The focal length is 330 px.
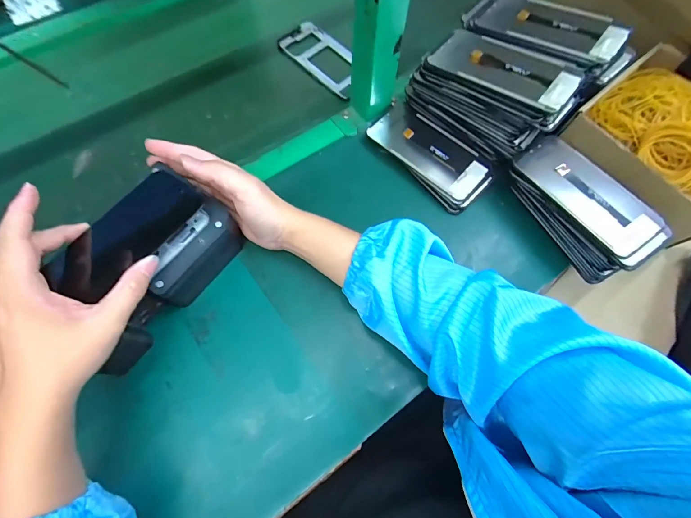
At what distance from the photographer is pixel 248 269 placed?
1.228 feet

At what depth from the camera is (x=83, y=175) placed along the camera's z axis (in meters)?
0.431

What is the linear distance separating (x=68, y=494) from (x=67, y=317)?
0.421ft

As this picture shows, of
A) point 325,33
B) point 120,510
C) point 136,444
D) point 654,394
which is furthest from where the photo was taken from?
point 325,33

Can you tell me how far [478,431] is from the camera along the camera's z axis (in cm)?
28.8

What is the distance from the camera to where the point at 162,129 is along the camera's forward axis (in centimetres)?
45.5

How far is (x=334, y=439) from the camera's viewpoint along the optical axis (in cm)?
32.1

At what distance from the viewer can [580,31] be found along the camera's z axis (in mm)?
356

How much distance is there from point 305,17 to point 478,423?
24.31 inches

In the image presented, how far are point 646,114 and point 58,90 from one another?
761 mm

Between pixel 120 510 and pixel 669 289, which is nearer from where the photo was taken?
pixel 120 510

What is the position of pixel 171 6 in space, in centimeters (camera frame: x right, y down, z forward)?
(-28.7, -41.6, 54.4)

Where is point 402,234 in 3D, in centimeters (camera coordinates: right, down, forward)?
(5.6, -2.4, 31.5)

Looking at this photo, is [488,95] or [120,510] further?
[488,95]

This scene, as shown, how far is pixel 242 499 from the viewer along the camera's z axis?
0.997 ft

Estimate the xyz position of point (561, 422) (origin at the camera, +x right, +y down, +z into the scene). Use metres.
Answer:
(0.143, 0.108, 0.214)

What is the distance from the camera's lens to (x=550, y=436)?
217mm

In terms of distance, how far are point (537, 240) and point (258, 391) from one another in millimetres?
373

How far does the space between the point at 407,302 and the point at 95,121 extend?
495mm

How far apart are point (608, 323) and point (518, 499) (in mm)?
379

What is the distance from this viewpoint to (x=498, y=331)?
0.869 feet

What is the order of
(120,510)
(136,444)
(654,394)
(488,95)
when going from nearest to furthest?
(654,394), (120,510), (136,444), (488,95)

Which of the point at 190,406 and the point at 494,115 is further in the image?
the point at 494,115
